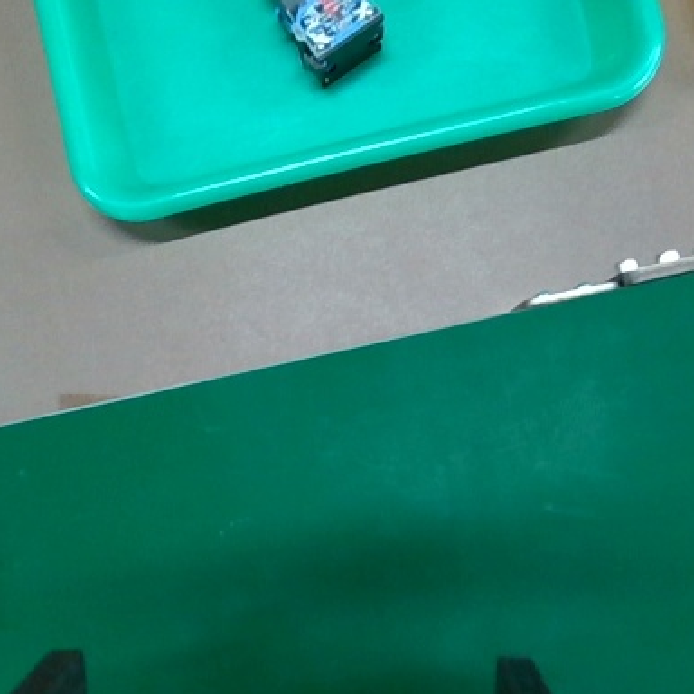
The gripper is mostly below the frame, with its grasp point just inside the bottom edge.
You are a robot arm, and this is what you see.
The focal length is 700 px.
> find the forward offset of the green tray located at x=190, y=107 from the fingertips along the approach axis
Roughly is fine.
Roughly 177 mm.
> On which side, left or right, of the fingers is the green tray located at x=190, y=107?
Left.
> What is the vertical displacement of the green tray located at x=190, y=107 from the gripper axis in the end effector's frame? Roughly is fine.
183 mm up.
